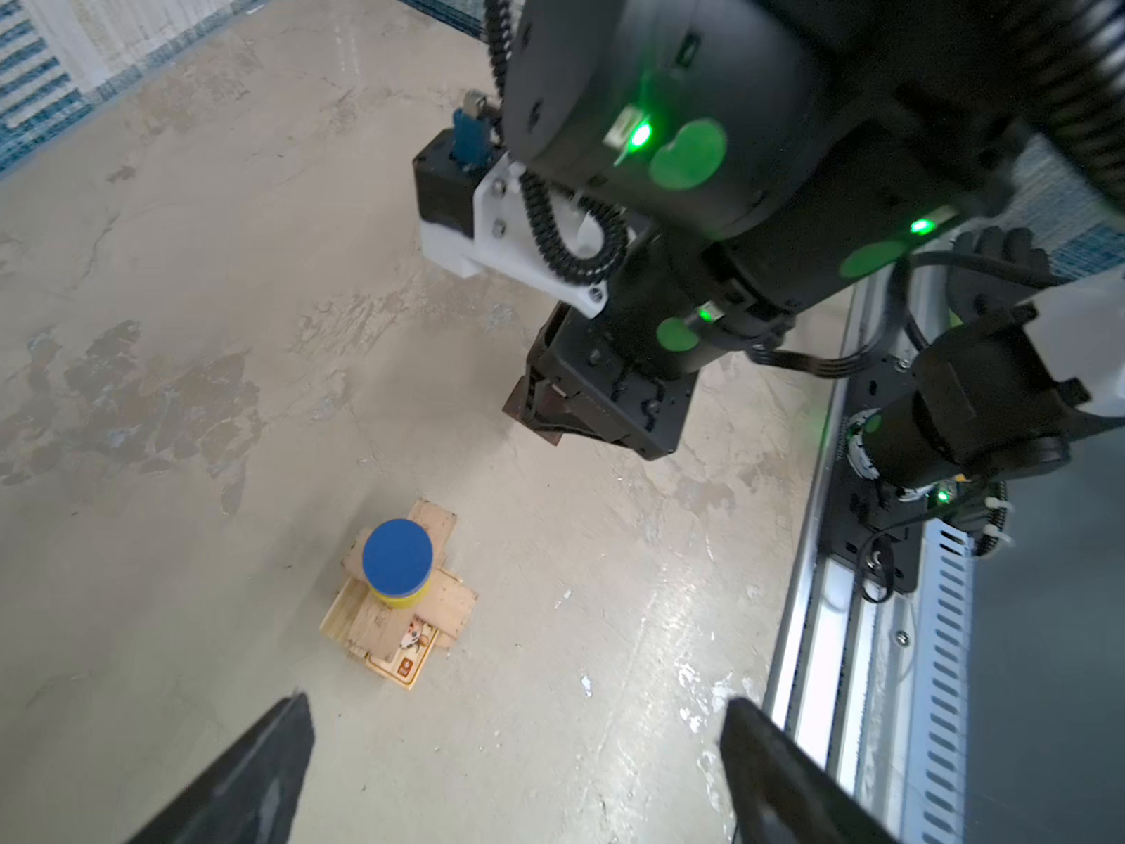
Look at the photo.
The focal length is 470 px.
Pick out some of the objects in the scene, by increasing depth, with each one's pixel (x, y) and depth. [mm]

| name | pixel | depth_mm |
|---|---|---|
| blue round lid | [397, 556] | 208 |
| wooden block | [377, 628] | 235 |
| wooden block | [448, 604] | 256 |
| wooden block | [335, 625] | 259 |
| wooden block | [439, 522] | 260 |

